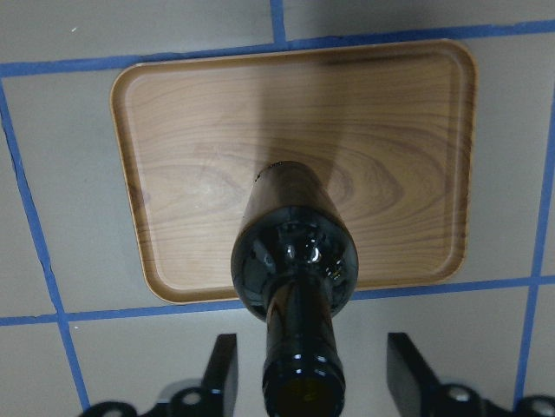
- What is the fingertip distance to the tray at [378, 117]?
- Approx. 247 millimetres.
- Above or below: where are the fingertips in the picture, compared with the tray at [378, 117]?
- Below.
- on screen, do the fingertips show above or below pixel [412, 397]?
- Above.
